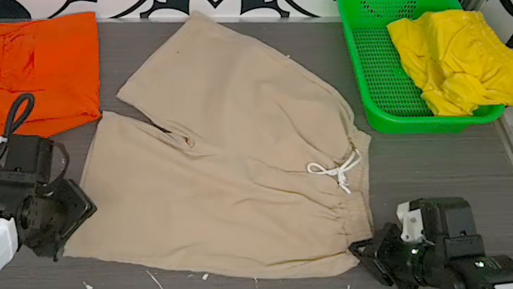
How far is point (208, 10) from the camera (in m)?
1.27
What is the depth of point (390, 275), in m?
0.77
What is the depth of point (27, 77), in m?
1.12
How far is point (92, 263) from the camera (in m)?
0.88
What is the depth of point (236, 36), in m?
1.23
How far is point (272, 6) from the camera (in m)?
1.26
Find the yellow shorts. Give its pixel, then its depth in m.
(461, 66), 1.005 m
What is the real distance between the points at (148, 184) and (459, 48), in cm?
65.5
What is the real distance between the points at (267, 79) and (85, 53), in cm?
39.6
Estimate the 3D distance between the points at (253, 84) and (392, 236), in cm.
43.7
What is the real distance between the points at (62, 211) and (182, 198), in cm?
28.0
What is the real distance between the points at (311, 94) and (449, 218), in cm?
46.0
